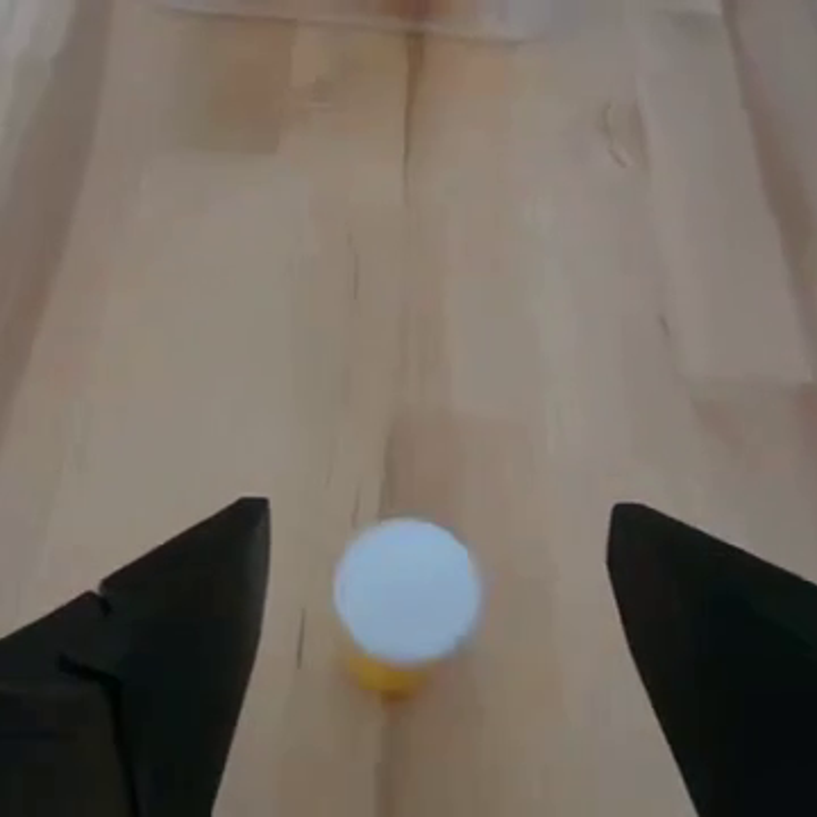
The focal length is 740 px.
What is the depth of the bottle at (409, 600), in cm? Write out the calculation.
Actual span ≈ 2.7 cm
Edge pixels: (390, 521), (426, 671)
Span in pixels = sqrt((426 - 390)^2 + (671 - 521)^2) = 154 px
Depth = focal length * actual span / span in pixels = 740 * 2.7 / 154 = 13.0 cm
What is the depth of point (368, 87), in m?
0.281
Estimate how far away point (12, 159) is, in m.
0.251
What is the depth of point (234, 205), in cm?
24.8
